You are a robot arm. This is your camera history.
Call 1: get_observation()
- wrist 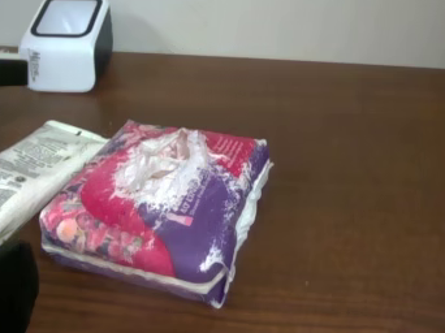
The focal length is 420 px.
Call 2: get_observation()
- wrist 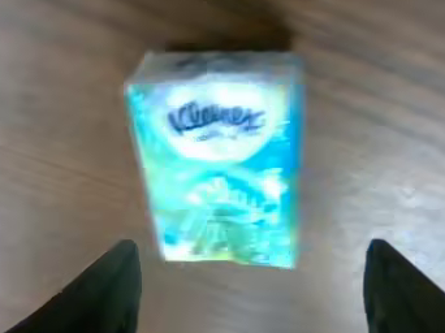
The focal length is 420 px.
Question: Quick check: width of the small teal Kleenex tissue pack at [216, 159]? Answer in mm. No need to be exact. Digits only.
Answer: 54

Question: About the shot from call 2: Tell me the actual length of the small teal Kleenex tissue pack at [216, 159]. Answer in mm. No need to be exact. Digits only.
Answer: 78

